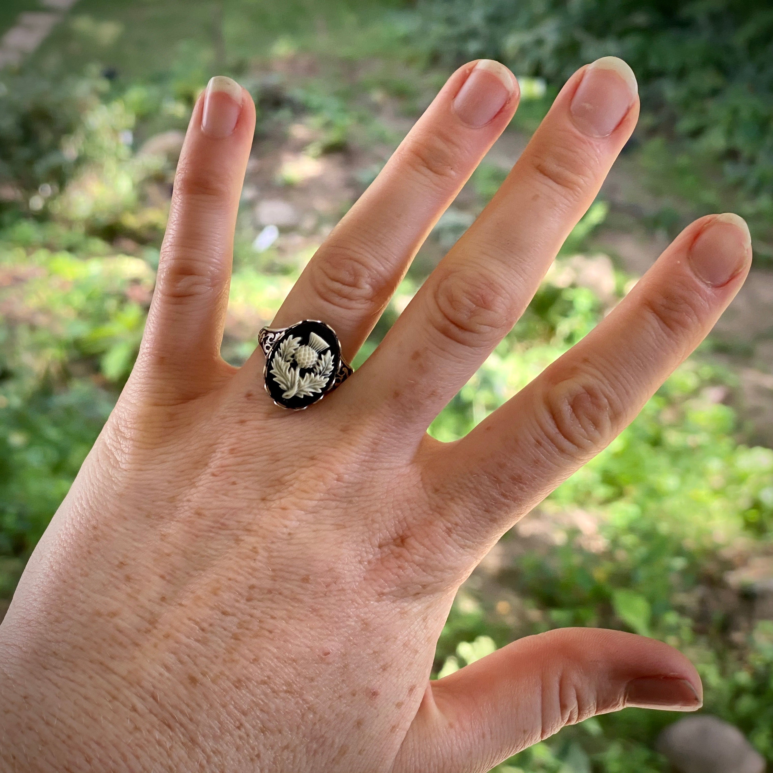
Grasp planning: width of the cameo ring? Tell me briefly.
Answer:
Around 0.017 meters, I'd say.
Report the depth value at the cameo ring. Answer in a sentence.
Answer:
I'd estimate 0.194 meters.
